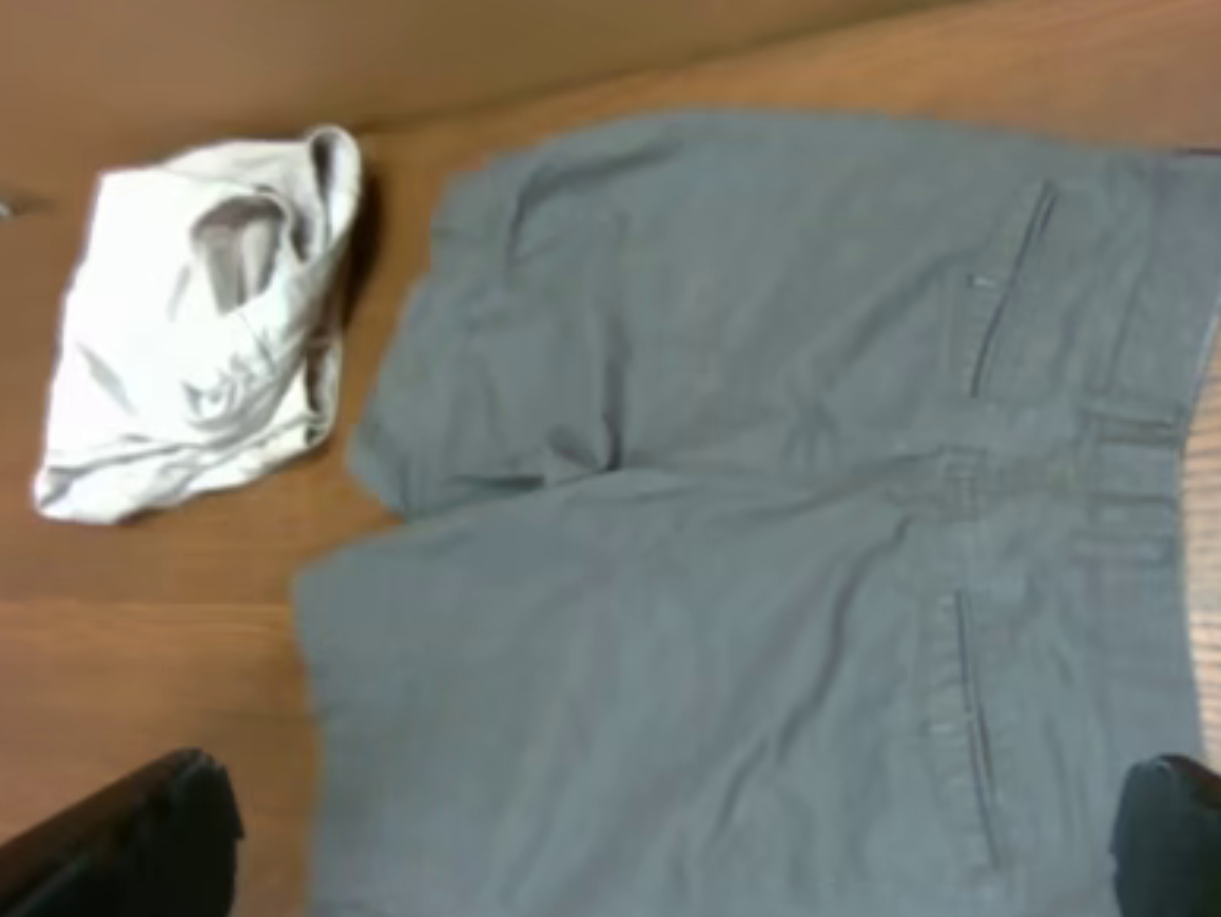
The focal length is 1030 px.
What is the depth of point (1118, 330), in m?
0.535
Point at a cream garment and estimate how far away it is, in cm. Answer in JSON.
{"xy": [194, 384], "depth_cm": 69.8}
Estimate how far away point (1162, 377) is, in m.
0.518
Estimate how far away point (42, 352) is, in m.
0.904
